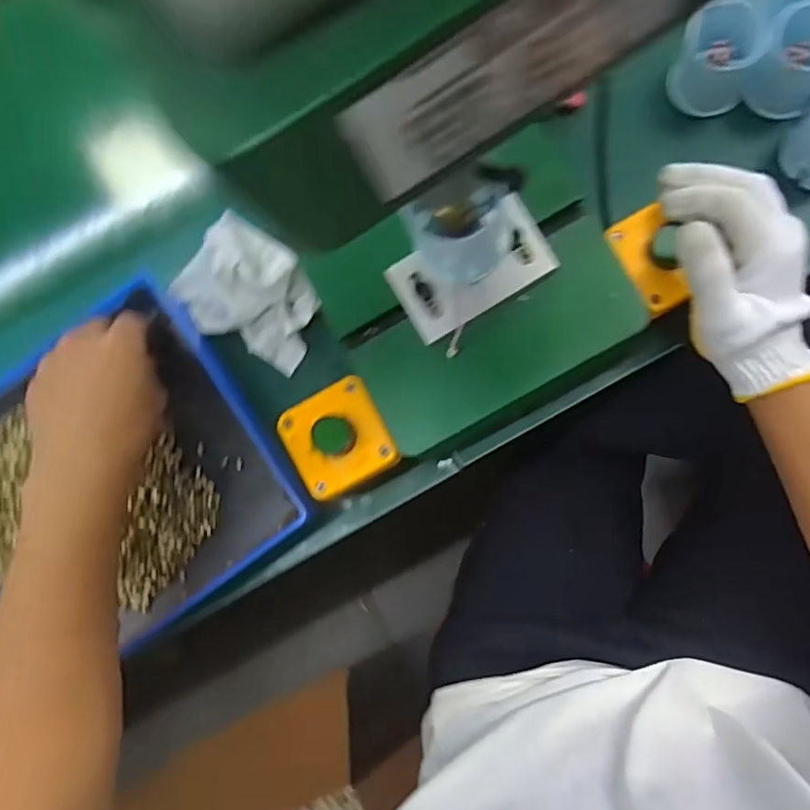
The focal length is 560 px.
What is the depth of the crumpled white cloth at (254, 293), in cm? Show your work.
Edge pixels: (175, 277), (303, 361)
Real size ≈ 12.3 cm
Size in pixels = sqrt((303 - 175)^2 + (361 - 277)^2) = 153 px
Distance = focal length * real size / size in pixels = 560 * 12.3 / 153 = 45.0 cm
